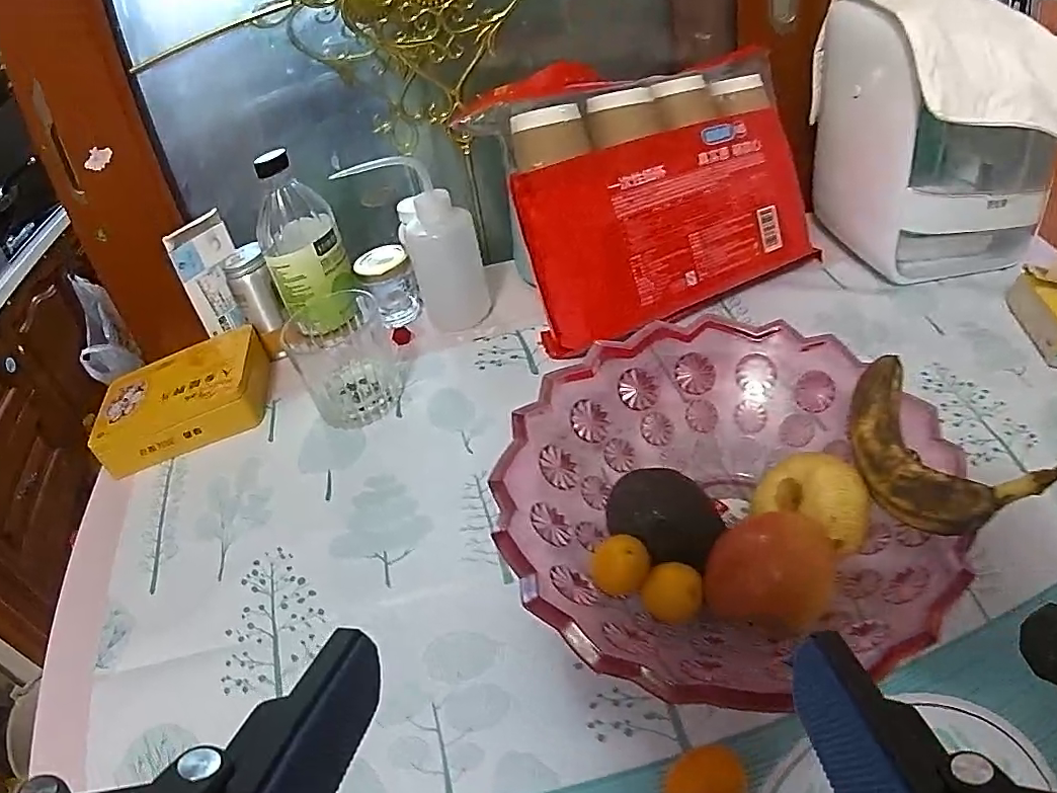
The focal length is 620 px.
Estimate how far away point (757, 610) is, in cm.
28.9
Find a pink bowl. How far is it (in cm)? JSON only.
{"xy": [714, 398], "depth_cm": 42.6}
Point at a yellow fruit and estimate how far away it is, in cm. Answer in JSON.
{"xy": [669, 595], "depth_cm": 31.7}
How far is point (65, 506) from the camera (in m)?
1.14
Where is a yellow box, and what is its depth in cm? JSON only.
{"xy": [202, 394], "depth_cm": 46.9}
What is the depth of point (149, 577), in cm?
40.5
